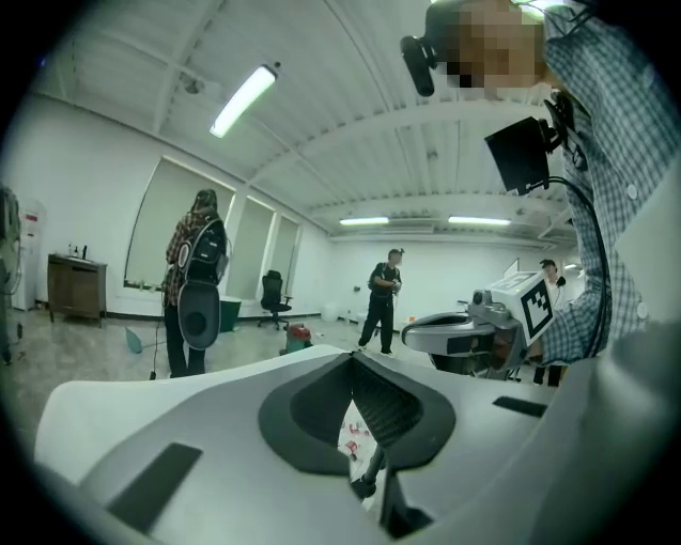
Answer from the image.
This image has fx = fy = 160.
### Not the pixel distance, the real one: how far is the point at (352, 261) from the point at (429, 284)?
246 cm.

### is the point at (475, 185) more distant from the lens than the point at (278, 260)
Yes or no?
No.

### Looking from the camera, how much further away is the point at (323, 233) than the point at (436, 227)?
124 cm.

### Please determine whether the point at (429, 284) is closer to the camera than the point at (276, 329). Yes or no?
No.

